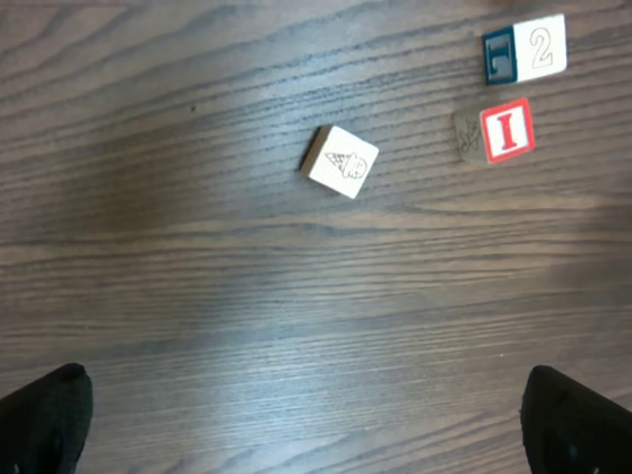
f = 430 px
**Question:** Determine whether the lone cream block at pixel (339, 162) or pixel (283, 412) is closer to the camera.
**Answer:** the lone cream block at pixel (339, 162)

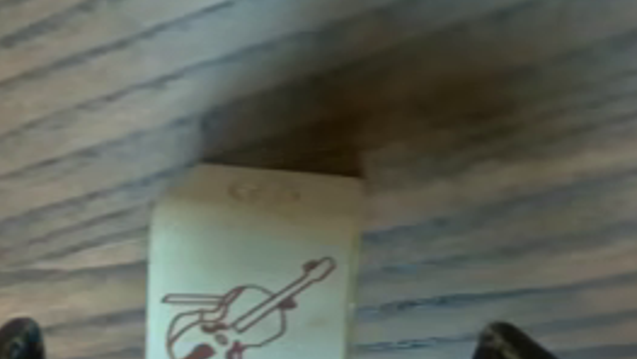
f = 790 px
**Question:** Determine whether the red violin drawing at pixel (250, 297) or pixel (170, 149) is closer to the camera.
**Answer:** the red violin drawing at pixel (250, 297)

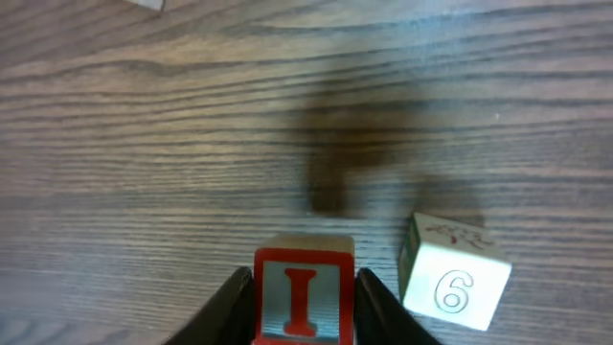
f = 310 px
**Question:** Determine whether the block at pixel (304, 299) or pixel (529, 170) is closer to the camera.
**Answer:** the block at pixel (304, 299)

